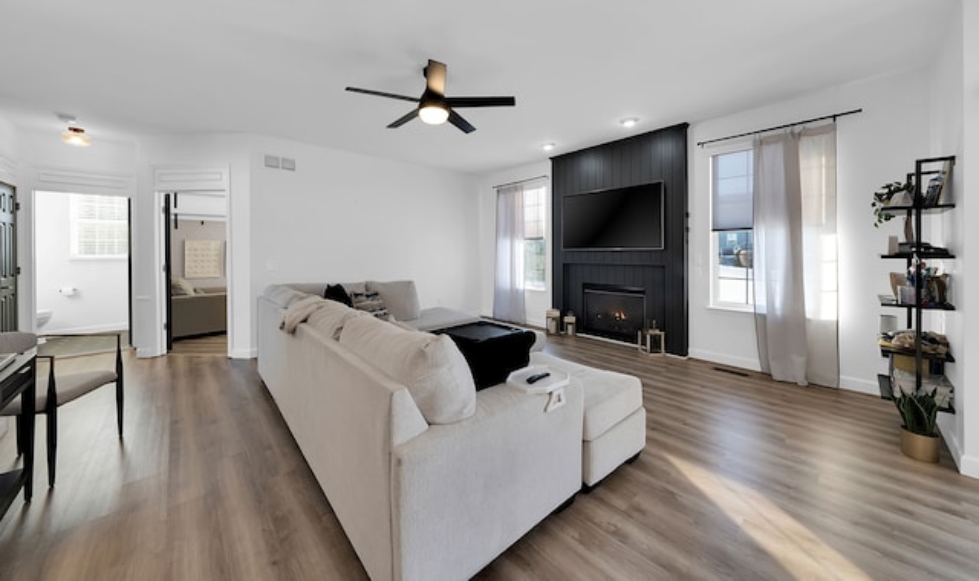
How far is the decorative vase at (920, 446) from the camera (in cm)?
232.3
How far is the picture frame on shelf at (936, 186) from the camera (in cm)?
243.8
